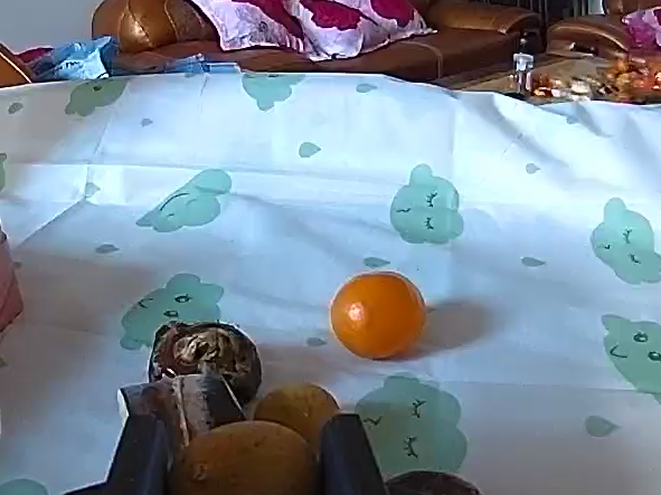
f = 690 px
Find the true width of the bright orange at (381,313). Answer in cm. A rough figure will do. -> My estimate is 4cm.
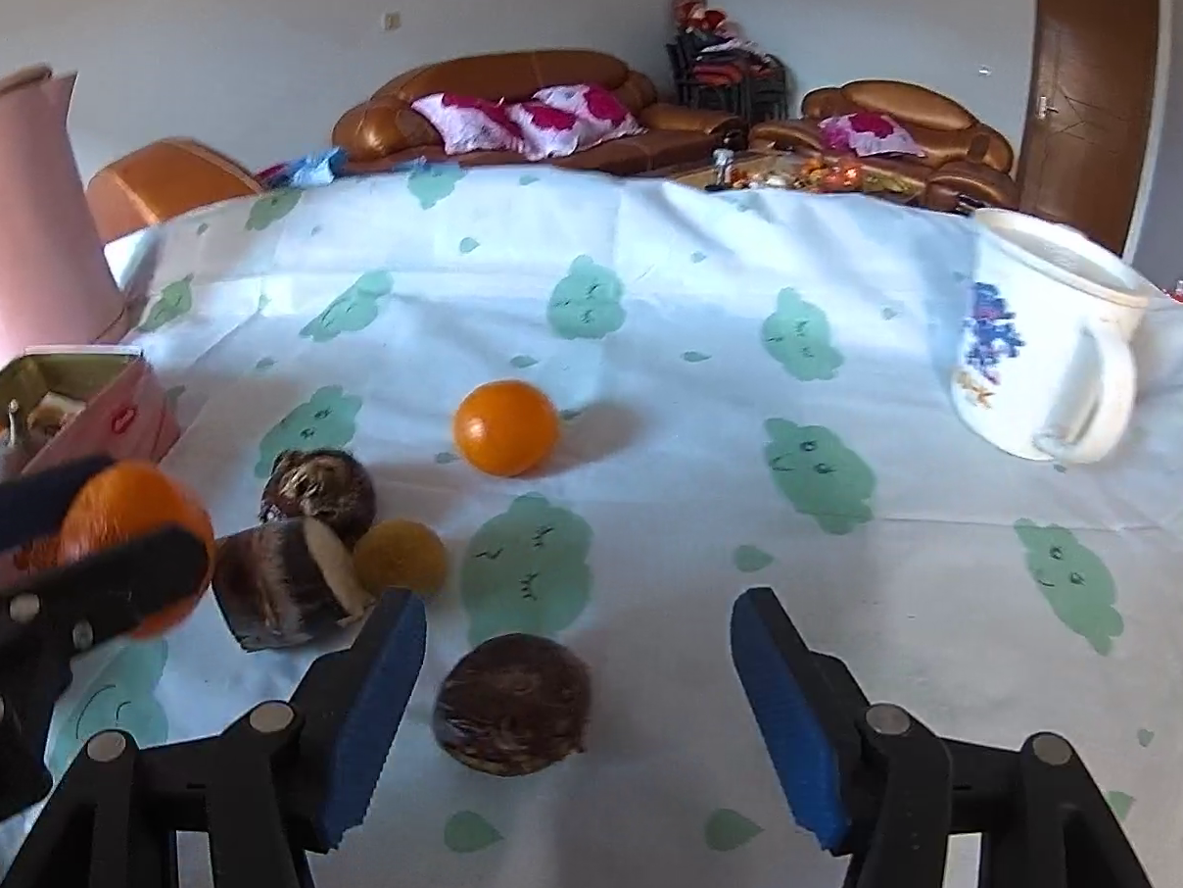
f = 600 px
Find the true width of the smaller orange at (505,423). Answer in cm. A rough figure will do. -> My estimate is 4cm.
